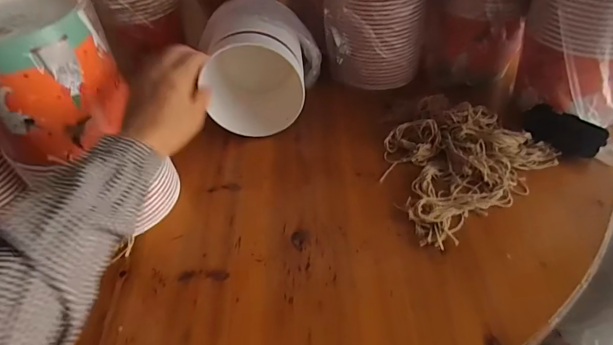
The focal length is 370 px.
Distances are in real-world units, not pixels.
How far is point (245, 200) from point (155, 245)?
0.135 metres

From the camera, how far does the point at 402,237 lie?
0.470 metres

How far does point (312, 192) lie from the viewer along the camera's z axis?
0.543 metres

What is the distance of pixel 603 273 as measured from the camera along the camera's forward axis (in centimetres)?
77.8

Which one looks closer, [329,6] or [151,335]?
[151,335]

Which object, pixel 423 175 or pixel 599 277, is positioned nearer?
pixel 423 175

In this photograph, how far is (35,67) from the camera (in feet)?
1.138

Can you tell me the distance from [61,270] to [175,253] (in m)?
0.244

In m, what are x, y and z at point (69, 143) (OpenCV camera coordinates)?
(-0.248, -0.030, 0.385)

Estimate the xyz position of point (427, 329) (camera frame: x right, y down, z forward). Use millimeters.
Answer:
(127, 166, 389)

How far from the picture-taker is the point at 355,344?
385mm

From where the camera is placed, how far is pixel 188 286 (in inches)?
17.79

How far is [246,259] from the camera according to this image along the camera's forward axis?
47.3cm

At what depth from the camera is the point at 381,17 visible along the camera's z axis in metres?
0.611

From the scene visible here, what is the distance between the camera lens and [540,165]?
536 mm

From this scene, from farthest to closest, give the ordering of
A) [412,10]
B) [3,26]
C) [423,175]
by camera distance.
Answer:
1. [412,10]
2. [423,175]
3. [3,26]

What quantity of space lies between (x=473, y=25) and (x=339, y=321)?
0.493 metres

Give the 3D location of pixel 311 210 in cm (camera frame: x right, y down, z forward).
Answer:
(0.8, 5.4, 51.9)

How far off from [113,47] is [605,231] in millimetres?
863

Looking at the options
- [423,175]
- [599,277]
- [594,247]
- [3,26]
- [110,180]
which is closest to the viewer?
[110,180]

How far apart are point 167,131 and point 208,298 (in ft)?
0.684

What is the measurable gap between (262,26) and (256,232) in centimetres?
32.0

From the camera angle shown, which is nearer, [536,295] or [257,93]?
[536,295]
